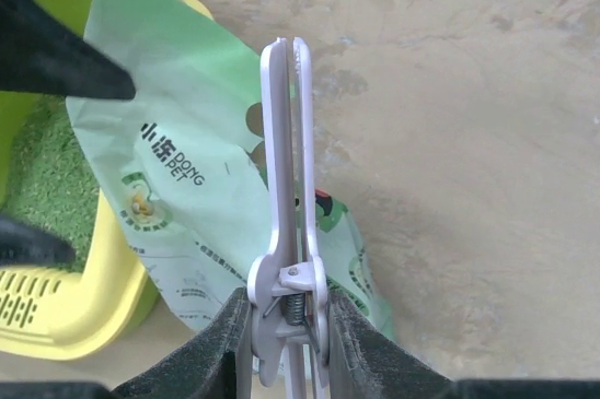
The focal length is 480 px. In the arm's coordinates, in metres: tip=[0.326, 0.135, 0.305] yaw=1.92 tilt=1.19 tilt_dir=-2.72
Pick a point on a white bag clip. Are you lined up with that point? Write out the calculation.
White bag clip: at (288, 197)
Where the gripper would land, going straight down: (291, 296)
Offset right in the image ≈ 0.003 m
Offset up in the image ≈ 0.026 m
Image right, in the arm's axes = (cos(yaw), sin(yaw)) = (cos(1.92), sin(1.92)) = (-0.342, 0.940)
Image up, in the arm's axes = (-sin(yaw), cos(yaw)) = (-0.940, -0.342)
Move = offset right × image right + offset up × image up = 0.003 × (-0.342, 0.940) + 0.026 × (-0.940, -0.342) = (-0.025, -0.006) m
Goal = tip + move = (0.326, 0.135) + (-0.025, -0.006) = (0.301, 0.129) m
Length of the move = √((-0.025)² + (-0.006)²) = 0.026 m
Lined up (within 0.02 m)? 0.026 ≥ 0.02, so no
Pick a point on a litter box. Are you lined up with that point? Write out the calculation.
Litter box: at (43, 312)
Where the gripper would land, going straight down: (291, 296)
Offset right in the image ≈ -0.253 m
Offset up in the image ≈ 0.034 m, ignoring height (the point only appears below the landing spot because of the viewpoint)
Image right, in the arm's axes = (cos(yaw), sin(yaw)) = (cos(1.92), sin(1.92)) = (-0.342, 0.940)
Image up, in the arm's axes = (-sin(yaw), cos(yaw)) = (-0.940, -0.342)
Move = offset right × image right + offset up × image up = -0.253 × (-0.342, 0.940) + 0.034 × (-0.940, -0.342) = (0.055, -0.249) m
Goal = tip + move = (0.326, 0.135) + (0.055, -0.249) = (0.381, -0.114) m
Length of the move = √(0.055² + (-0.249)²) = 0.255 m
Lined up (within 0.02 m)? 0.255 ≥ 0.02, so no
